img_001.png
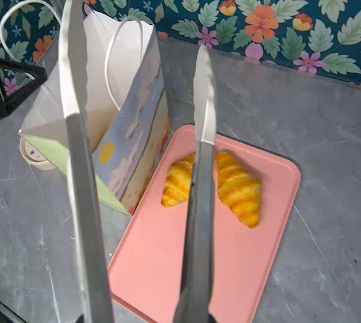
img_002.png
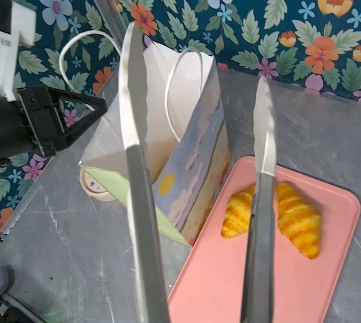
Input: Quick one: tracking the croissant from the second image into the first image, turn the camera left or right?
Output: left
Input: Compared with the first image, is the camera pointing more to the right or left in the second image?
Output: left
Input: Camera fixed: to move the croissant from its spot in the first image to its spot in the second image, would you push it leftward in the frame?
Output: no
